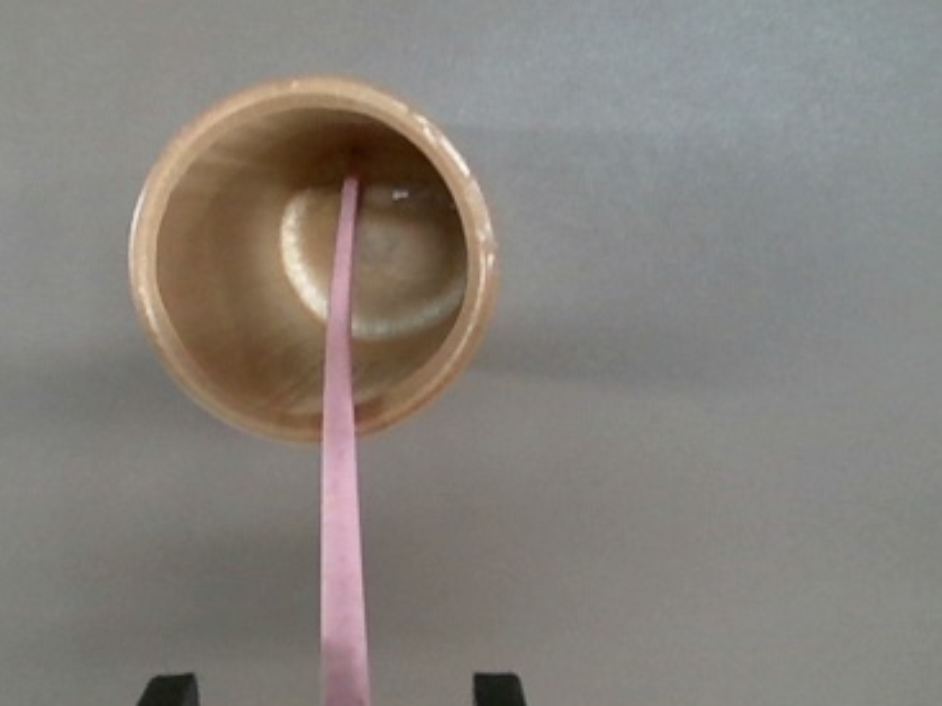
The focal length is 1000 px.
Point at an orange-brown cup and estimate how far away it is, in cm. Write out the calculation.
Pixel: (242, 419)
Edge pixels: (224, 100), (401, 418)
Span in pixels = sqrt((401 - 224)^2 + (418 - 100)^2) = 364 px
Real span ≈ 8.0 cm
Depth = focal length * real span / span in pixels = 1000 * 8.0 / 364 = 22.0 cm
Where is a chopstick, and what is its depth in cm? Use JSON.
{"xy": [345, 514], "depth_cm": 19.7}
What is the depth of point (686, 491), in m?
0.338
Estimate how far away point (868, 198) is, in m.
0.316
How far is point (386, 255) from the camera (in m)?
0.328
